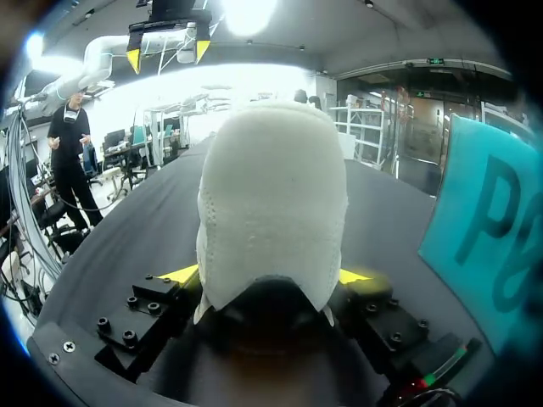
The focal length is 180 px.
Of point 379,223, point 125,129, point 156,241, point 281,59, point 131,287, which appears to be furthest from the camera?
point 281,59

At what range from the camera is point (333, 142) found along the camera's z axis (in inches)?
2.45

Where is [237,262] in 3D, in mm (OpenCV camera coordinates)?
(-10, 21, 64)

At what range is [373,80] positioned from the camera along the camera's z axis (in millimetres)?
3397

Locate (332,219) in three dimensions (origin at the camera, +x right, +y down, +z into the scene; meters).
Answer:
(0.025, 0.005, 0.065)

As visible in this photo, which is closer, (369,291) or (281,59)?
(369,291)

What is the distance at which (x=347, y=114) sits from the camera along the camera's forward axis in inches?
148.74

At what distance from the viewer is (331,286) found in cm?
7.2

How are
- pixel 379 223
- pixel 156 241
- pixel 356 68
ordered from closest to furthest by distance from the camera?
pixel 156 241 → pixel 379 223 → pixel 356 68

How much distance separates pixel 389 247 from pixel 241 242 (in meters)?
0.181

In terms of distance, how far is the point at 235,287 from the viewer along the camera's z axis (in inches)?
2.57

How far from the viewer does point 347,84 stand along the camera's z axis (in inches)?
161.74

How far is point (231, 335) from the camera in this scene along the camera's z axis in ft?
0.213

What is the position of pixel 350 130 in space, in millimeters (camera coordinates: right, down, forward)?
(2185, -1935, 3926)

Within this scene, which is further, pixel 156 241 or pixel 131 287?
pixel 156 241

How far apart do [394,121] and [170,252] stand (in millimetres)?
3746

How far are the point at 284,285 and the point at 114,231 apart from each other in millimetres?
247

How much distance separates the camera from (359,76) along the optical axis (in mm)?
3596

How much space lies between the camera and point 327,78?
424.2cm

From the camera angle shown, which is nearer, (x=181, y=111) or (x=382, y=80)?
(x=181, y=111)

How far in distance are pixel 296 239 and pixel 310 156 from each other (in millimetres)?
30

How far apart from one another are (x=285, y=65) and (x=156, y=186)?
5150 millimetres

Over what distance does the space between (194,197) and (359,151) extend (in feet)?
15.071
